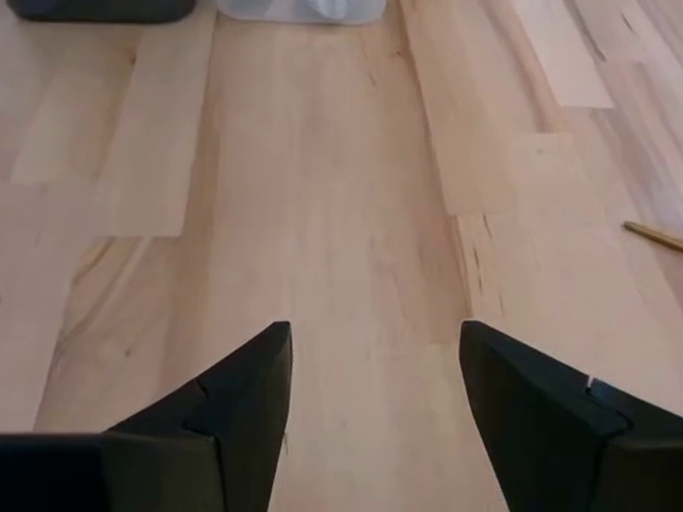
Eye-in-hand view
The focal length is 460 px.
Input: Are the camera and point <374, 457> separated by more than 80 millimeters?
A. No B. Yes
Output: B. Yes
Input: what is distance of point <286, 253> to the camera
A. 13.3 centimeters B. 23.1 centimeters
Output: B. 23.1 centimeters
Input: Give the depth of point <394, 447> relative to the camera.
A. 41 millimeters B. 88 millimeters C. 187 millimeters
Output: C. 187 millimeters
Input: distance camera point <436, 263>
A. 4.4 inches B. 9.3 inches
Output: B. 9.3 inches
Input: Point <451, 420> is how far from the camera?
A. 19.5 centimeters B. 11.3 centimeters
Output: A. 19.5 centimeters
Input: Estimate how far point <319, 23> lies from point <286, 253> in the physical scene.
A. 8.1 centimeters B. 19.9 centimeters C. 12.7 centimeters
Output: B. 19.9 centimeters
